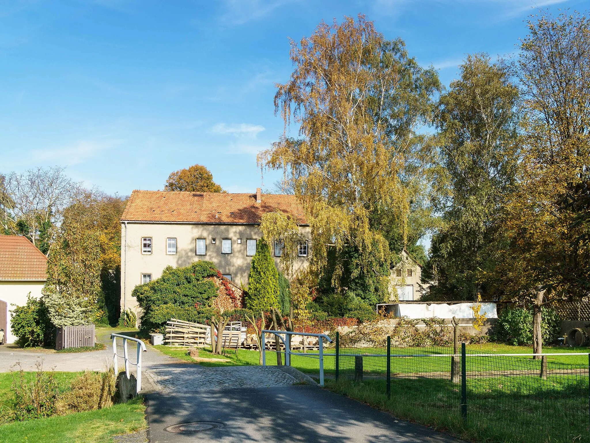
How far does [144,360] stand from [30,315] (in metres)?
8.37

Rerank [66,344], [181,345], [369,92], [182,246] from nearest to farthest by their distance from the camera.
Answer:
1. [66,344]
2. [181,345]
3. [369,92]
4. [182,246]

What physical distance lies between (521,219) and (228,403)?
10881 millimetres

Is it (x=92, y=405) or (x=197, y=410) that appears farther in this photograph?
(x=92, y=405)

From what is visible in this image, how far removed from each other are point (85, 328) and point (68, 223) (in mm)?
4922

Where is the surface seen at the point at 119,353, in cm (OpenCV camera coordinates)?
(-677, 507, 2016)

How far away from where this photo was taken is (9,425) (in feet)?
31.7

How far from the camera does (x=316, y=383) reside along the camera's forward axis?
11531 mm

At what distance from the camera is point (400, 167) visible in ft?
92.2

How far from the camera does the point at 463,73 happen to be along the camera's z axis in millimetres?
32531

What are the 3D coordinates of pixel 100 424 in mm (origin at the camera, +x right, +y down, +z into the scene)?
(-3144, 3278, 8438)

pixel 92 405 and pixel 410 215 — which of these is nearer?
pixel 92 405

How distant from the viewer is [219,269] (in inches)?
1544

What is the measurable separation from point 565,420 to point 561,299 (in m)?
8.02

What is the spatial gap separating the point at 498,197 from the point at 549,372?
15414 mm

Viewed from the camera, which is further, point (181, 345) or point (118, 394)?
point (181, 345)

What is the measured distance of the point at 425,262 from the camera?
3791 centimetres

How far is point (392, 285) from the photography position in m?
29.1

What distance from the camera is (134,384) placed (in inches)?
443

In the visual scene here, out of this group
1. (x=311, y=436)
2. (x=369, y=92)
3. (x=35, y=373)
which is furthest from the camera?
(x=369, y=92)

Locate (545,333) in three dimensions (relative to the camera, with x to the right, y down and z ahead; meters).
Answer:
(12.53, 5.59, 26.19)

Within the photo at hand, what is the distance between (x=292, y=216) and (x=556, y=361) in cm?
1530

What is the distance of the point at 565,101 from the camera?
73.8 feet
